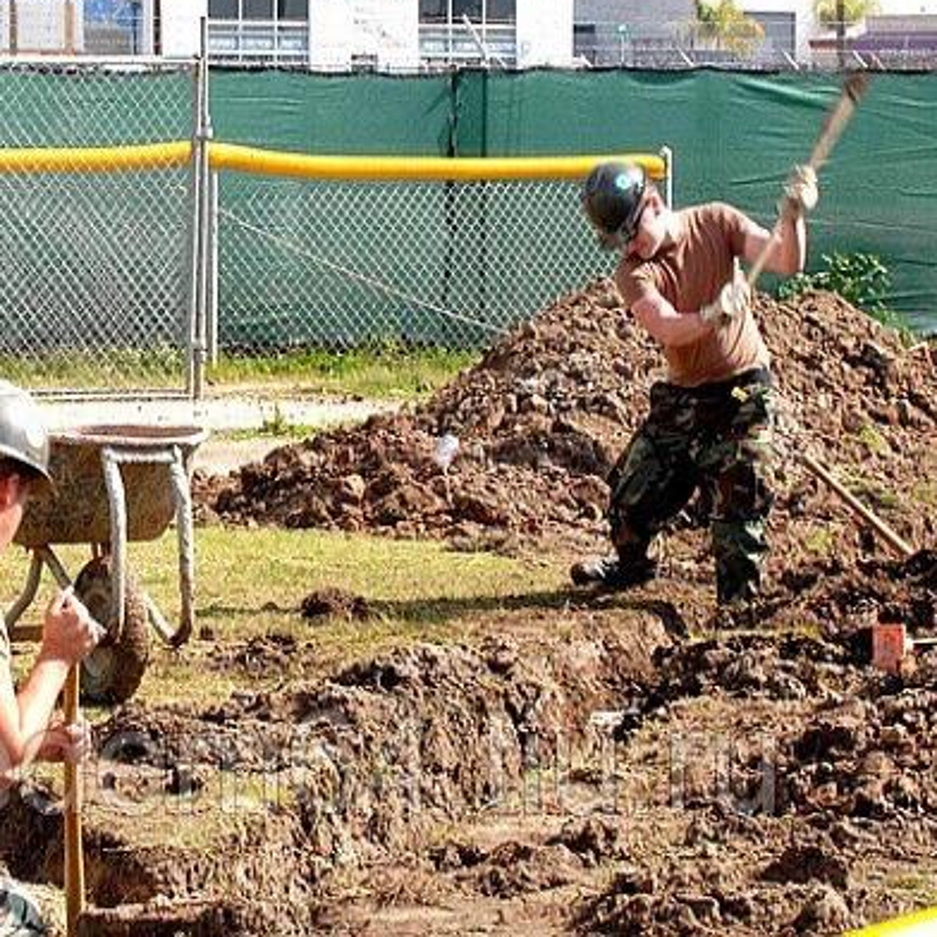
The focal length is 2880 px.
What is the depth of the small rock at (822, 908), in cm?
699.4
